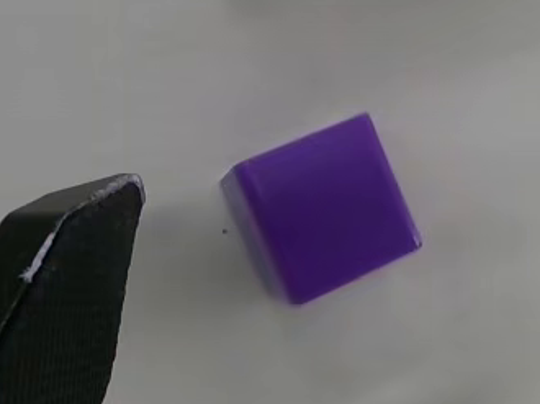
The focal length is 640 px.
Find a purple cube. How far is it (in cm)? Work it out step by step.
Location: (318, 205)
Opposite edges: (292, 142), (350, 281)
Apparent span = sqrt((350 - 292)^2 + (281 - 142)^2) = 151 px
True span: about 2.9 cm
Depth = focal length * true span / apparent span = 640 * 2.9 / 151 = 12.3 cm
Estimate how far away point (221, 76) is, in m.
0.150
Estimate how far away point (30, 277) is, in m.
0.065
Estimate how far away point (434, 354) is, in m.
0.145
